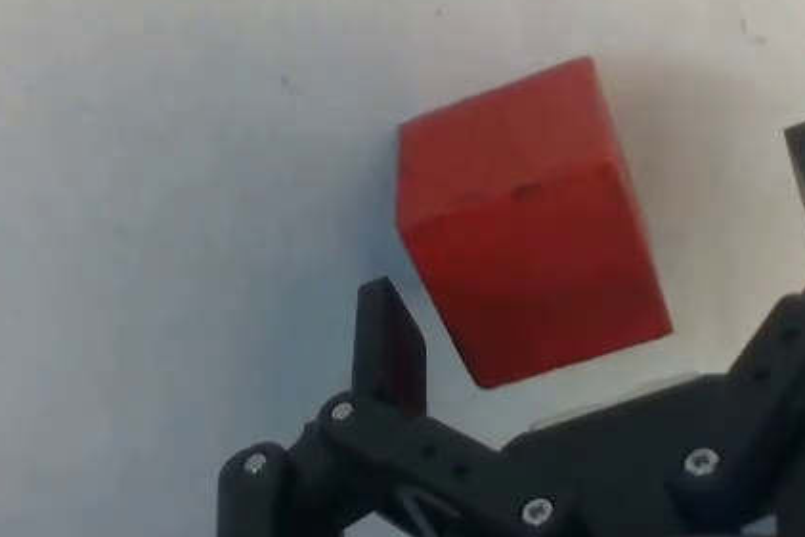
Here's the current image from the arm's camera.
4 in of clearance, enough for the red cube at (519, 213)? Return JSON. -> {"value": true}
